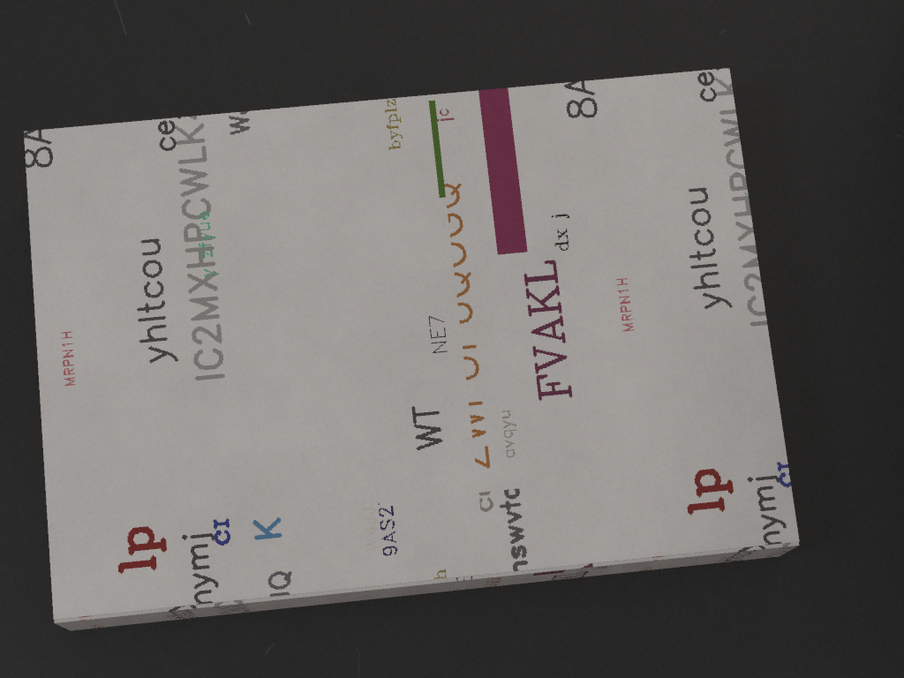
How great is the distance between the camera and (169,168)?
563 millimetres

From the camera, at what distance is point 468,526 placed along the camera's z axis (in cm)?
54.3

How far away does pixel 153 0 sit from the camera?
60.6 cm

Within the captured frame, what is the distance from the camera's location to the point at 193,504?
0.542 meters

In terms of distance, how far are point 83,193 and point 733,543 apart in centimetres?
21.4

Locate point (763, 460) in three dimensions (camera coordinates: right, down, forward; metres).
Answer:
(0.089, 0.035, 0.550)

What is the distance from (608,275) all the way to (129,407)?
0.472 feet

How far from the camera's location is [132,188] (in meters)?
0.562

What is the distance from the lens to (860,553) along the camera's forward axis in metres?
0.574

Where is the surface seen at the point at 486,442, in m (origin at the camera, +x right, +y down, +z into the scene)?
(0.010, 0.030, 0.548)

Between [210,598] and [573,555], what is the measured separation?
10.3cm

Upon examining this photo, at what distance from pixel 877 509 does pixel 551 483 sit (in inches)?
4.15

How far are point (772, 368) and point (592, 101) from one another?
9.6cm

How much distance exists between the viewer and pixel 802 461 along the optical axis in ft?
1.903

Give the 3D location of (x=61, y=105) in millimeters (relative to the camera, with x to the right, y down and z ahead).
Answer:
(-122, -73, 597)

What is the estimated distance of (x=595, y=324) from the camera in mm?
557

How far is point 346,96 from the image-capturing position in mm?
601

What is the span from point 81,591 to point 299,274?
0.110 metres
